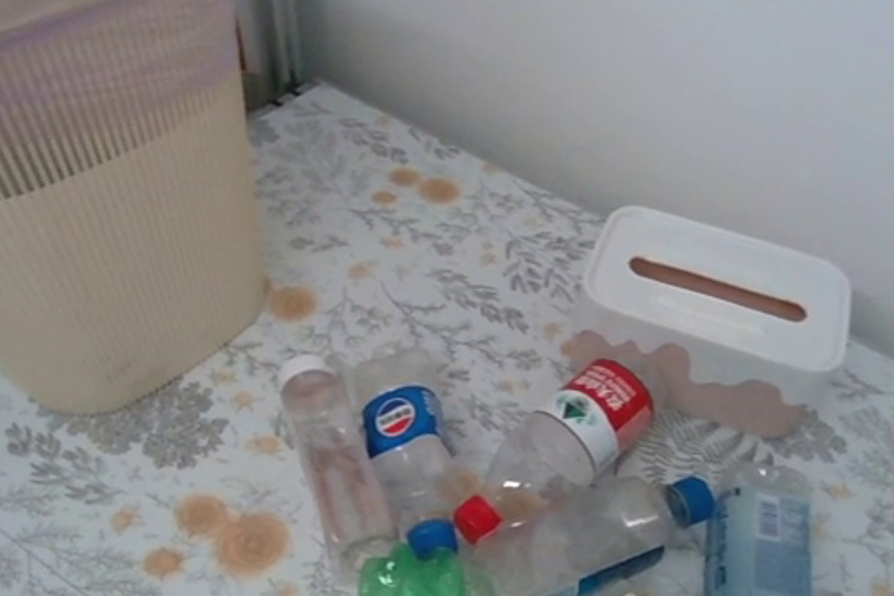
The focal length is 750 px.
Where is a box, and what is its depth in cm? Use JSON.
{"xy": [725, 306], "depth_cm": 53.4}
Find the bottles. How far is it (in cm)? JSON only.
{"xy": [574, 542], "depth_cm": 44.9}
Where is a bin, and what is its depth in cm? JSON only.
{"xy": [65, 240], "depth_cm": 42.7}
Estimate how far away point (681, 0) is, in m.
0.599
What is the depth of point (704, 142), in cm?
66.2
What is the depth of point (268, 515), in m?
0.499
